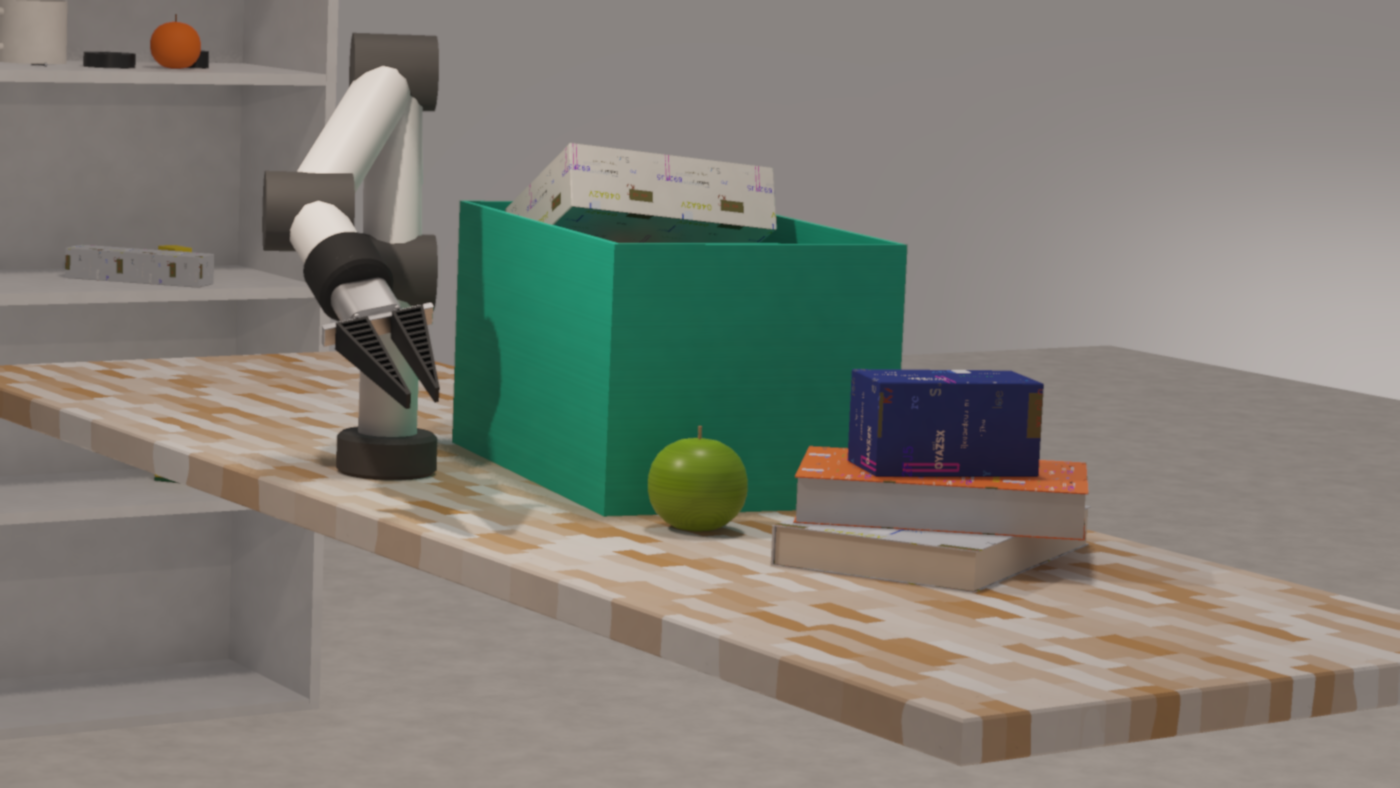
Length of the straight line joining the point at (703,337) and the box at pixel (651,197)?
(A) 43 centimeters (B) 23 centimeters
B

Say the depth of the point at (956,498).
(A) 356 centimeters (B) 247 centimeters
B

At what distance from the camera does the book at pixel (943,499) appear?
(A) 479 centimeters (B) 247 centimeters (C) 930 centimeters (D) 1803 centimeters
B

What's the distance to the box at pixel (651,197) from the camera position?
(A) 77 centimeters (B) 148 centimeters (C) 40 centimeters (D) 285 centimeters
D

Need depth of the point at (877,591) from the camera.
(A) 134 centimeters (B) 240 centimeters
B

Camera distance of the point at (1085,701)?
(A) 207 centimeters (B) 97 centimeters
A

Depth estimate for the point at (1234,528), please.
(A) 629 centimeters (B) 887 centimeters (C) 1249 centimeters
A

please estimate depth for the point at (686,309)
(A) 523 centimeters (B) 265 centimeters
B

